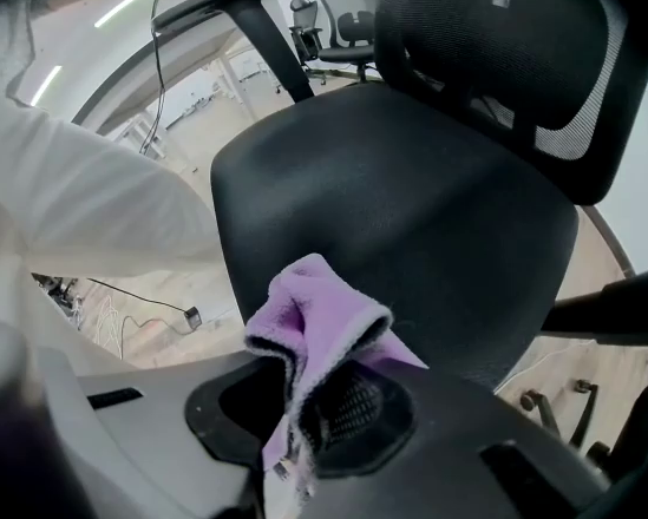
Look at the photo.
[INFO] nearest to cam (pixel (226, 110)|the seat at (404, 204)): the seat at (404, 204)
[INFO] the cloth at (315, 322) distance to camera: 9.5 cm
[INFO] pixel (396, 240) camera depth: 16.5 cm
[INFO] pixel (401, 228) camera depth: 16.8 cm
